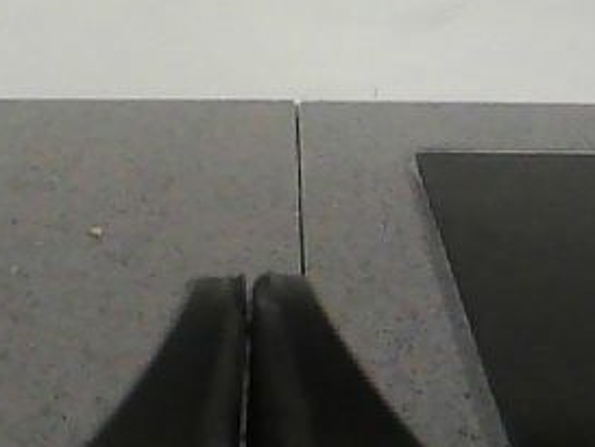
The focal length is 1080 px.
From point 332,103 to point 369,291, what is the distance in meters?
0.260

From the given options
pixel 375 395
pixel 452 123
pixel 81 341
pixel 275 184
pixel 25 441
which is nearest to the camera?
pixel 375 395

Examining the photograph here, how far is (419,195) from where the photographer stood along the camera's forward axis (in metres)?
0.540

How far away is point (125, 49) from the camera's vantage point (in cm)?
66.0

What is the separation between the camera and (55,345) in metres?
0.398

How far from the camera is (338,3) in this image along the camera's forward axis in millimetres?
656

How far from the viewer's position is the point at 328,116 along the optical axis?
0.656 meters

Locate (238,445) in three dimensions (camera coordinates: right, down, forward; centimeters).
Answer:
(-0.5, 1.8, 9.2)

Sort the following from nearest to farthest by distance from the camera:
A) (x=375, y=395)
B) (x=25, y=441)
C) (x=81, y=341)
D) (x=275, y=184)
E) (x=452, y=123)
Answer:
(x=375, y=395) → (x=25, y=441) → (x=81, y=341) → (x=275, y=184) → (x=452, y=123)

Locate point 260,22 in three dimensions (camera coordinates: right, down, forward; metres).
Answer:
(-0.022, -0.124, 0.658)

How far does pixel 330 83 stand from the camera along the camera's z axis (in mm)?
677

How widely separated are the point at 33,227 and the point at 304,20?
240 millimetres

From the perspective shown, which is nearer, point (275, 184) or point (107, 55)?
point (275, 184)

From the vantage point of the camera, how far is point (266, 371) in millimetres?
98

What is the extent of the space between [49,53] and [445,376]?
1.239ft

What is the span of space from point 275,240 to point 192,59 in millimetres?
221

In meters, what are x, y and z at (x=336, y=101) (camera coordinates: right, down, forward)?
(0.025, -0.077, 0.684)

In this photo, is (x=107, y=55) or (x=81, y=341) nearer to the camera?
(x=81, y=341)

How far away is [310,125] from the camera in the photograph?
0.638 meters

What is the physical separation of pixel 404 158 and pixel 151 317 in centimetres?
21.6

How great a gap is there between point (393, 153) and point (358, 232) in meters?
0.110

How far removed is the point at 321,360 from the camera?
9.8 centimetres
